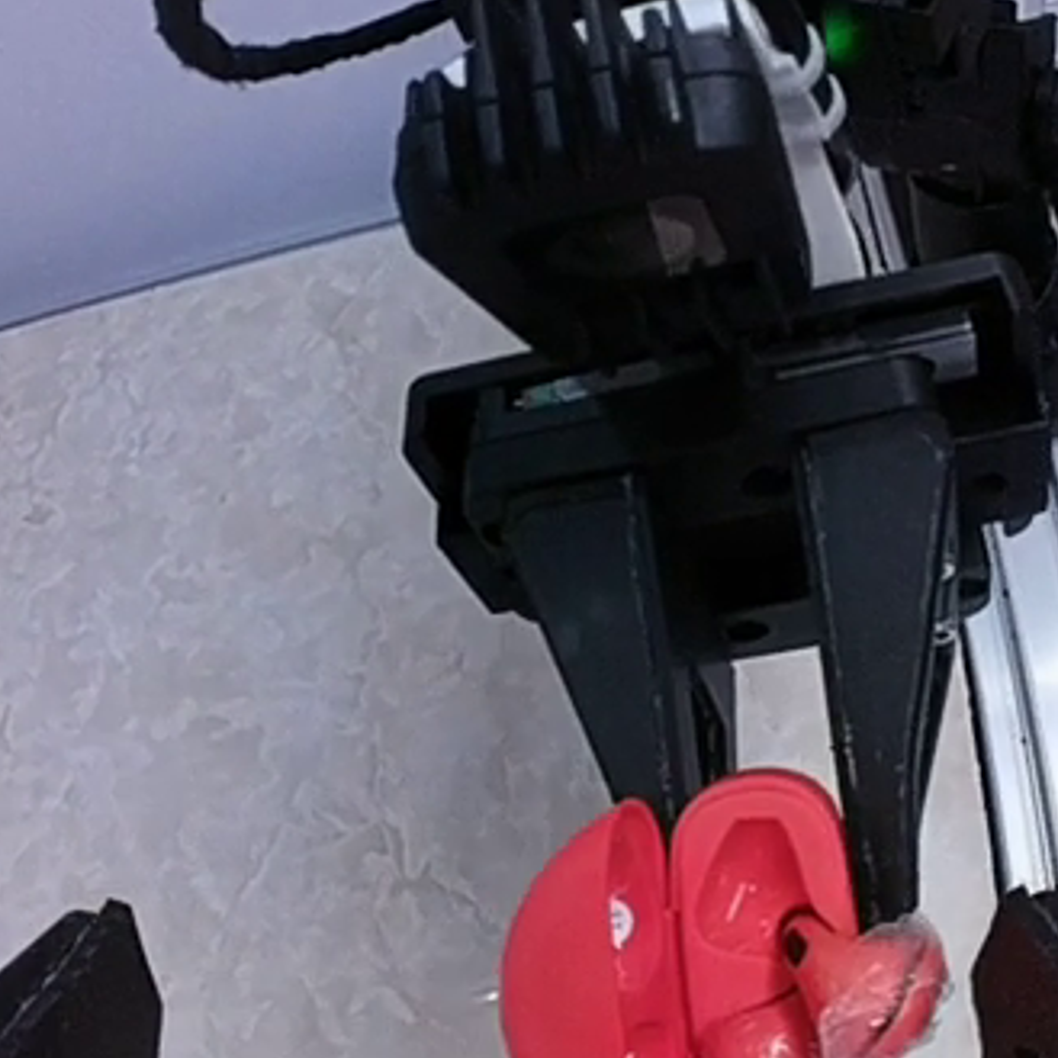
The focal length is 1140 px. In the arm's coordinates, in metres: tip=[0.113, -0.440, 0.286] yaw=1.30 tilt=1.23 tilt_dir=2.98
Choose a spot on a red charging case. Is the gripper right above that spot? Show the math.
Red charging case: at (641, 953)
Going straight down, the gripper lands at: (604, 1005)
Gap right in the image ≈ 0.003 m
Gap up in the image ≈ 0.007 m
Image right, in the arm's axes = (cos(yaw), sin(yaw)) = (cos(1.30), sin(1.30)) = (0.267, 0.964)
Image up, in the arm's axes = (-sin(yaw), cos(yaw)) = (-0.964, 0.267)
Move = gap right * image right + gap up * image up = 0.003 * (0.267, 0.964) + 0.007 * (-0.964, 0.267) = (-0.006, 0.005) m
New position = tip + move = (0.113, -0.440) + (-0.006, 0.005) = (0.107, -0.435) m
Distance to move = sqrt((-0.006)^2 + 0.005^2) = 0.008 m
Lined up (within 0.02 m)? 0.008 < 0.02, so yes
